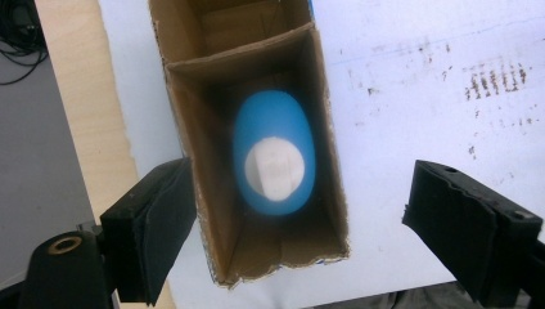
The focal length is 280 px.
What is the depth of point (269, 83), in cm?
33.0
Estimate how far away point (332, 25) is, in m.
0.33
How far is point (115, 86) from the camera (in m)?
0.36
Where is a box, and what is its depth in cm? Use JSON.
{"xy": [221, 34], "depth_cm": 33.2}
